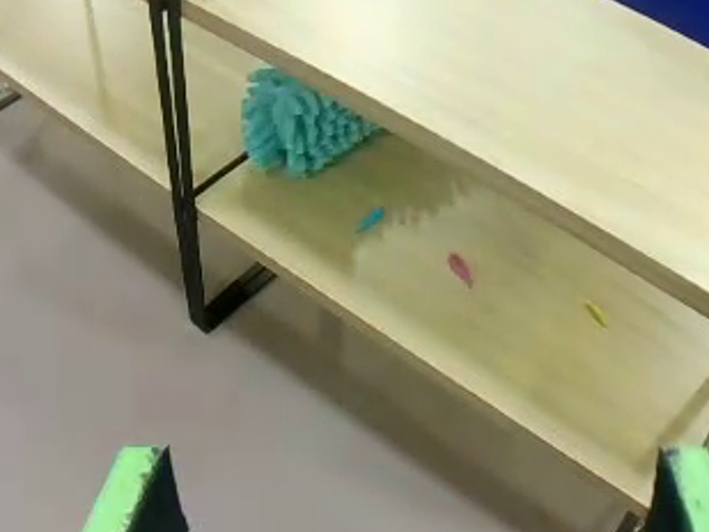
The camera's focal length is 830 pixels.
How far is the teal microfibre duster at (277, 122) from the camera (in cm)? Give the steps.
Real span ≈ 8.4 cm
Edge pixels: (244, 104), (338, 157)
Span in pixels = √((338 − 244)² + (157 − 104)²) = 108 px
Depth = focal length × real span ÷ span in pixels = 830 × 8.4 ÷ 108 = 64.6 cm
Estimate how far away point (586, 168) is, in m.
0.407
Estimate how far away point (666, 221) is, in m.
0.390
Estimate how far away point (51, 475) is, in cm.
61.8
